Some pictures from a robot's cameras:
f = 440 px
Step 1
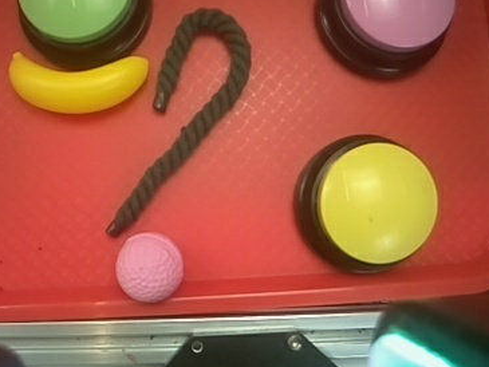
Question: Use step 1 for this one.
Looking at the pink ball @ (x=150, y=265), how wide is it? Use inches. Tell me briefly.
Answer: About 1.6 inches across.

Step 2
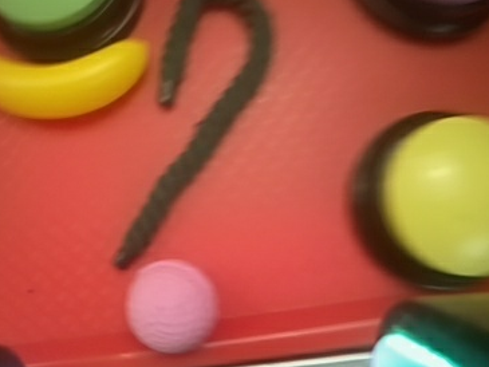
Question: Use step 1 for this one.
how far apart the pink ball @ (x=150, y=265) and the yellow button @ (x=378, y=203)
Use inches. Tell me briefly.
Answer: Best guess: 5.5 inches.

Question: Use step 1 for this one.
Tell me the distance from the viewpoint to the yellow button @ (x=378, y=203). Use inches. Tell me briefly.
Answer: Close to 10.2 inches.

